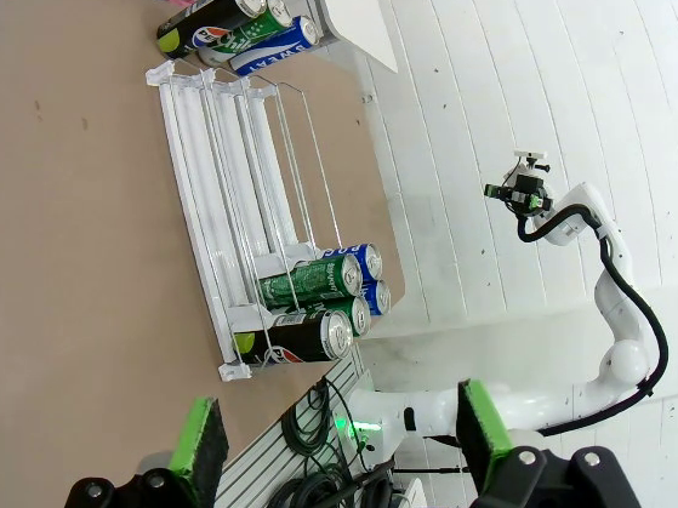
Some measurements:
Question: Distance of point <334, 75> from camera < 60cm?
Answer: no

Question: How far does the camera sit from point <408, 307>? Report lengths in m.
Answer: about 2.160m

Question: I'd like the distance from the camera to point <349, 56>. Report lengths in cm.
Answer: about 207.2cm

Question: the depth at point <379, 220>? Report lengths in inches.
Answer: about 40.9in

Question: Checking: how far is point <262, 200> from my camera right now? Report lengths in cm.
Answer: about 62.0cm

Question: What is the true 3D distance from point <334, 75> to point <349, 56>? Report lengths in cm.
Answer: about 128.0cm

